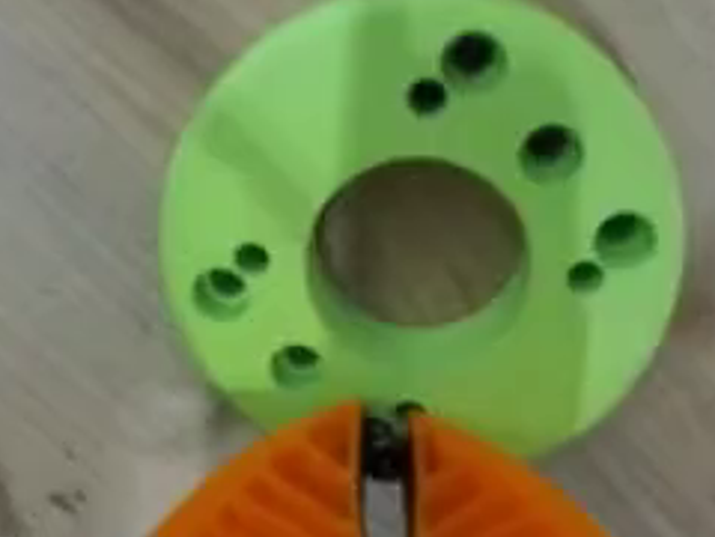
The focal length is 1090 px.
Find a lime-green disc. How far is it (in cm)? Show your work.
Location: (424, 70)
Edge pixels: (168, 182), (684, 237)
Span in the image = √((684 − 168)² + (237 − 182)²) = 519 px
Actual span ≈ 9.4 cm
Depth = focal length × actual span / span in the image = 1090 × 9.4 / 519 = 19.7 cm
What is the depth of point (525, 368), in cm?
20.6
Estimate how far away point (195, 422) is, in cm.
22.4
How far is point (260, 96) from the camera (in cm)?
19.1
